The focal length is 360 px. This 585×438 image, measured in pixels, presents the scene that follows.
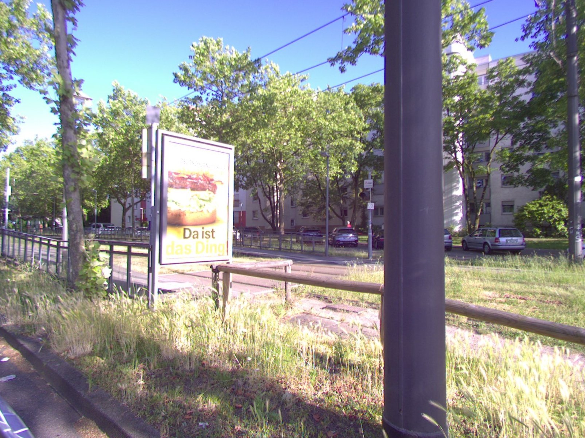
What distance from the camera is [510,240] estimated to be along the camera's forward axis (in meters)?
19.3

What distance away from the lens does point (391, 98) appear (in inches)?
80.8

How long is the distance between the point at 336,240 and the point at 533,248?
12.3m

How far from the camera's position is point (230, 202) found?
6174mm

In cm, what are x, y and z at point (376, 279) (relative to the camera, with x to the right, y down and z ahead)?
(202, 142, 888)

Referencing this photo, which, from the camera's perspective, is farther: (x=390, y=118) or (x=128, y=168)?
(x=128, y=168)

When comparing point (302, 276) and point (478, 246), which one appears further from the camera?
point (478, 246)

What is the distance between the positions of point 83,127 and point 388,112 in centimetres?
510

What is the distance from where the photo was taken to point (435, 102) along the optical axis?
6.46 feet

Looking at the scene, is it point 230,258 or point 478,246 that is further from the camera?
point 478,246

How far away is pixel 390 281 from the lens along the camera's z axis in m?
8.67

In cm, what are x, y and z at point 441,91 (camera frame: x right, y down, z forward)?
(79, -66, 196)

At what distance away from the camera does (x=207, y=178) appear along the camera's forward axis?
233 inches

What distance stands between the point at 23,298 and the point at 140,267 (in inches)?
197

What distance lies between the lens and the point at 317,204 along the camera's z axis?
41.6m

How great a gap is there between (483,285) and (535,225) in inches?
1197

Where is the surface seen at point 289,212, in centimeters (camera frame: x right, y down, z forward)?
(-49, -83, 5287)

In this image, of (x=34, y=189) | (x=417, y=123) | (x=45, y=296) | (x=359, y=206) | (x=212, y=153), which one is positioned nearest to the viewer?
(x=417, y=123)

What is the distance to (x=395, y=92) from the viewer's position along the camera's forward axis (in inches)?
81.4

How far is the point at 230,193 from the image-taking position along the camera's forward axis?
20.4 ft

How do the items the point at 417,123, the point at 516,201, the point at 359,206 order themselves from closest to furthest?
the point at 417,123, the point at 516,201, the point at 359,206

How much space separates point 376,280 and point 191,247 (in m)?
4.87

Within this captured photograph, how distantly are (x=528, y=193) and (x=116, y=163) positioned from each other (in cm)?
4257
